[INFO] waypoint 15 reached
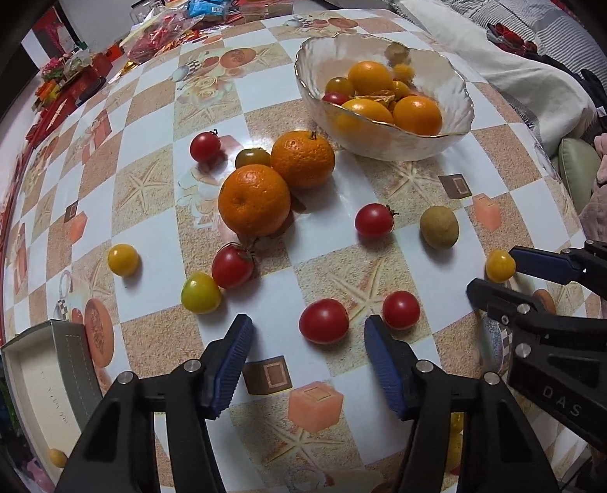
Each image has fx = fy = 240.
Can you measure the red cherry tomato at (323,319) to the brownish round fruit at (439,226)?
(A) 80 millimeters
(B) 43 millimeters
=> A
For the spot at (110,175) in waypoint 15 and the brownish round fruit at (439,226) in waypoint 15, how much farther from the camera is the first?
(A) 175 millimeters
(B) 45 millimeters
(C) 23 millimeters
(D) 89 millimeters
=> B
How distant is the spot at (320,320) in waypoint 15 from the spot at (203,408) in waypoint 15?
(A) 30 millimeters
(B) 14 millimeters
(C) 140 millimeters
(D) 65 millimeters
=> D
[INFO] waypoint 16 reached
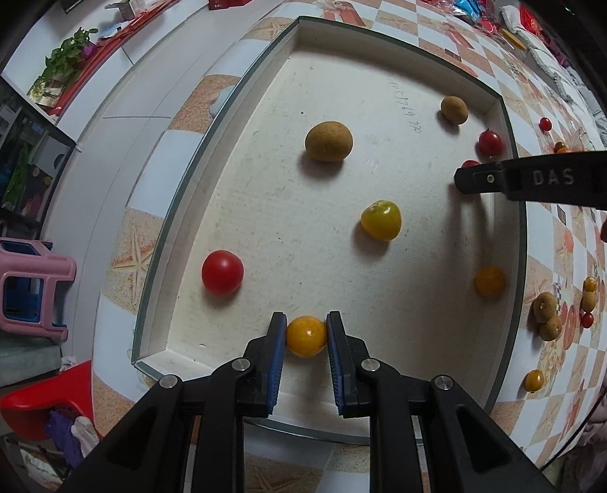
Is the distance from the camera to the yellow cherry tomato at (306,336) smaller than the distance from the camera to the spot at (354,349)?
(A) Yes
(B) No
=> B
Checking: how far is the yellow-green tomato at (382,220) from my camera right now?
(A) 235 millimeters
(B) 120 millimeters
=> B
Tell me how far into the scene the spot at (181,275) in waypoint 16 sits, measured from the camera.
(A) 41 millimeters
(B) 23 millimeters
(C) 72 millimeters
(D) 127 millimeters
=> D
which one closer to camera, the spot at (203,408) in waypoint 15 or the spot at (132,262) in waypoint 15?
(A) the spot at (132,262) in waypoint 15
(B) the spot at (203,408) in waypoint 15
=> B
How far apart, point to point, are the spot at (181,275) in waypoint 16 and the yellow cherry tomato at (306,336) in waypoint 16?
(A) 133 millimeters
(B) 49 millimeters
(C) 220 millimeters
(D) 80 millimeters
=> D
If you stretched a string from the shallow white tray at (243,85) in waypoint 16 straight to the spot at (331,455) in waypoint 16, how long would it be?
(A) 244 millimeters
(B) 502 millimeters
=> A
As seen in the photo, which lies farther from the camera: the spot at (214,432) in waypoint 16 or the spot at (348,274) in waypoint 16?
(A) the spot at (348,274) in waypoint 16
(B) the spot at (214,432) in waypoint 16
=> A
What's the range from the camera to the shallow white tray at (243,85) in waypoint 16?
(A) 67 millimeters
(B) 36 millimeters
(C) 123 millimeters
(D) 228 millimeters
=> C
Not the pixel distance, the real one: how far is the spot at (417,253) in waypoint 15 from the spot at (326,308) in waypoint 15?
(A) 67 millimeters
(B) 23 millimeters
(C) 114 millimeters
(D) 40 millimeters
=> A
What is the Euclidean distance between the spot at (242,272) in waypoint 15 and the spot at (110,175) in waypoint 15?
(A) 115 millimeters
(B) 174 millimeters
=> B
